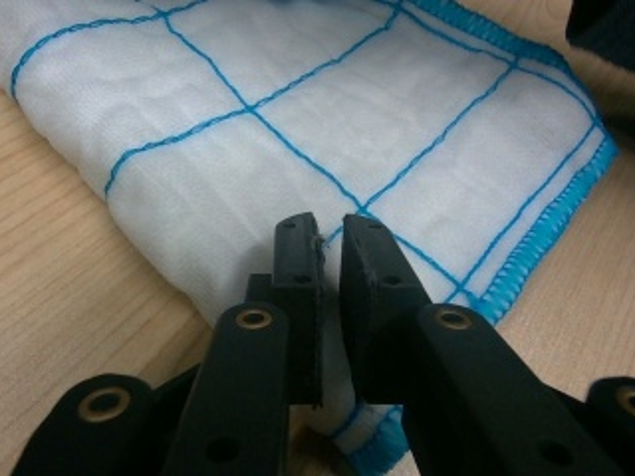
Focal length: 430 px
Q: how far between the point at [102, 240] and the point at [451, 110]
Use mm. Roughly is fine.
A: 124 mm.
Q: closest to cam between the flat cloth at [314, 119] and the point at [102, 240]?
A: The point at [102, 240].
Q: Does the point at [518, 399] appear closer to the camera than the point at [58, 179] in this picture?
A: Yes.
